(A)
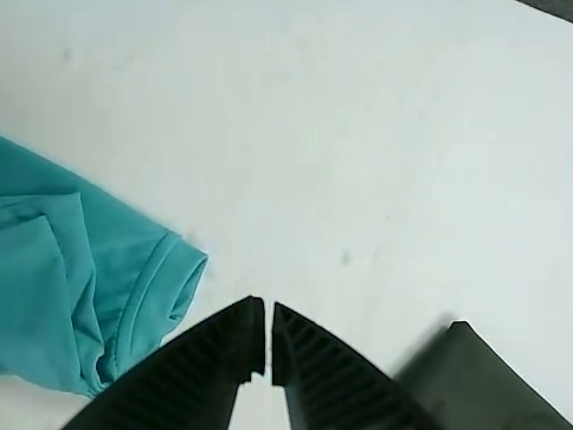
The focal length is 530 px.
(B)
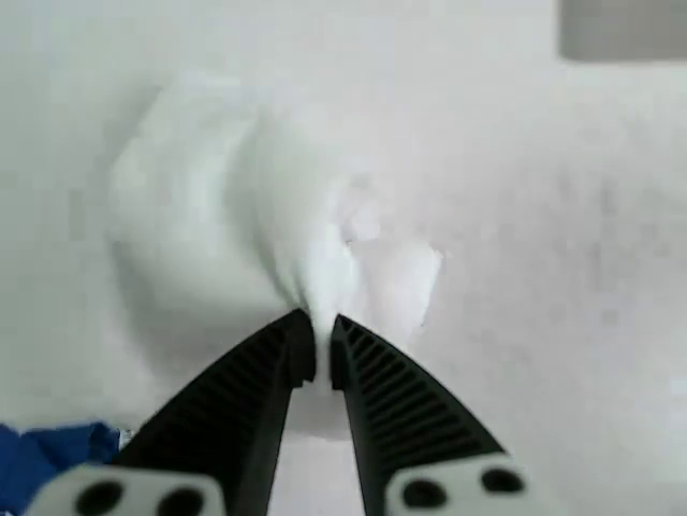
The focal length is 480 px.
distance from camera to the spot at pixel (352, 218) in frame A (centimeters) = 34.0
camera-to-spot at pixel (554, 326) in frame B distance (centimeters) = 25.8
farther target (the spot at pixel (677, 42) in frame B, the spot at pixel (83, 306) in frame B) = spot at pixel (83, 306) in frame B
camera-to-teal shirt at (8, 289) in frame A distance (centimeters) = 28.3
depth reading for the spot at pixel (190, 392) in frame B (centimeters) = 9.1
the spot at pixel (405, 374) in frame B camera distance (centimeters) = 9.8
